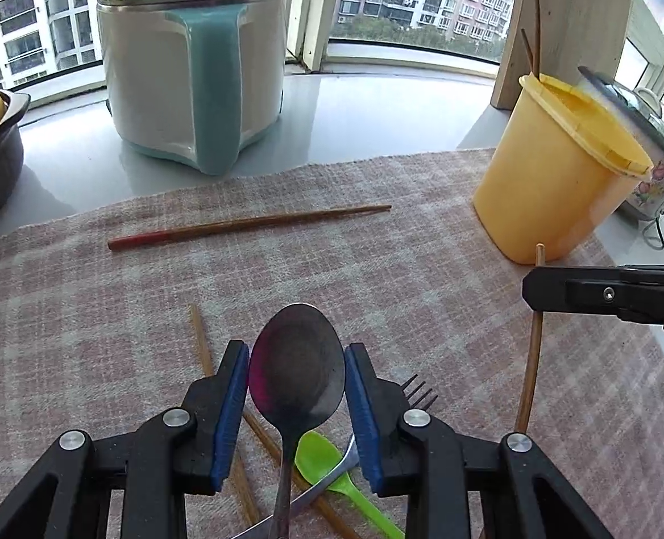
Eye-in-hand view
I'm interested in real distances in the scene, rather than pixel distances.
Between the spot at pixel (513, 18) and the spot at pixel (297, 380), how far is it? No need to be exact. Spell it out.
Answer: twenty-four inches
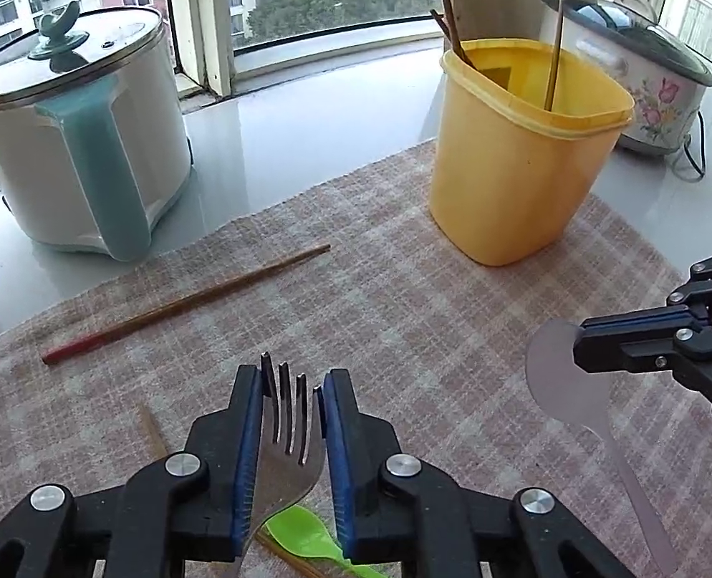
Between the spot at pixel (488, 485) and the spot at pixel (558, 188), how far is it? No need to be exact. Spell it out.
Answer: eight inches
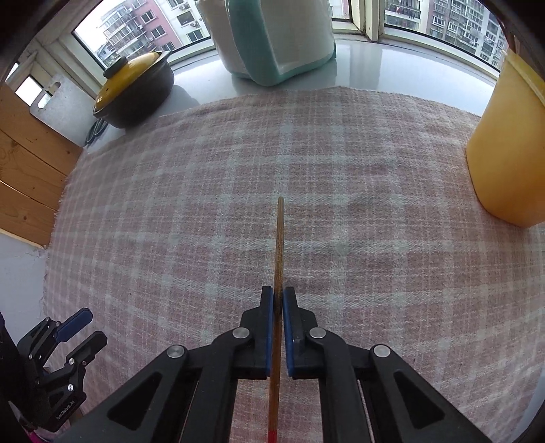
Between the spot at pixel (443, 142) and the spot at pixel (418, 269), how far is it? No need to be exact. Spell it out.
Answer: six inches
